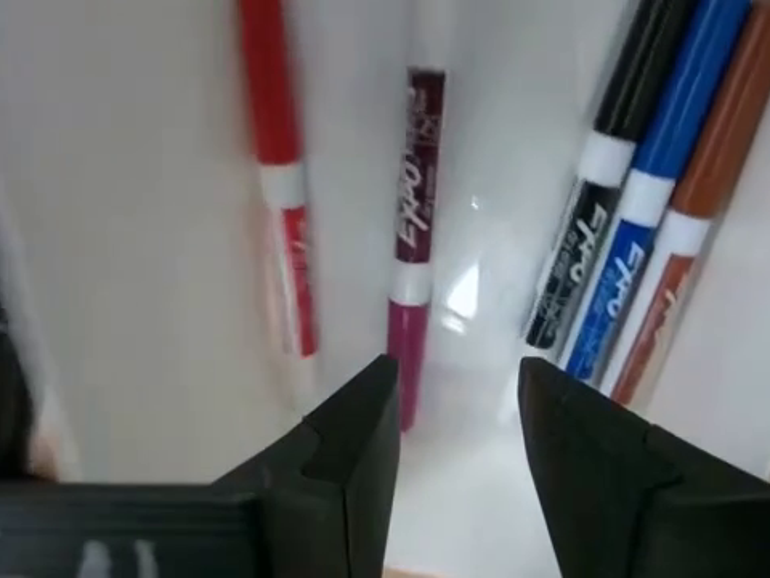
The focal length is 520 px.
1. If a tool sweeps the magenta marker @ column 427, row 77 rightward in the camera image, does the magenta marker @ column 427, row 77 get closer to the red marker @ column 263, row 37?
A: yes B: no
B
2. If the image is rotated 180 degrees, which side of the magenta marker @ column 427, row 77 does the red marker @ column 263, row 37 end up on: left or right?
A: left B: right
B
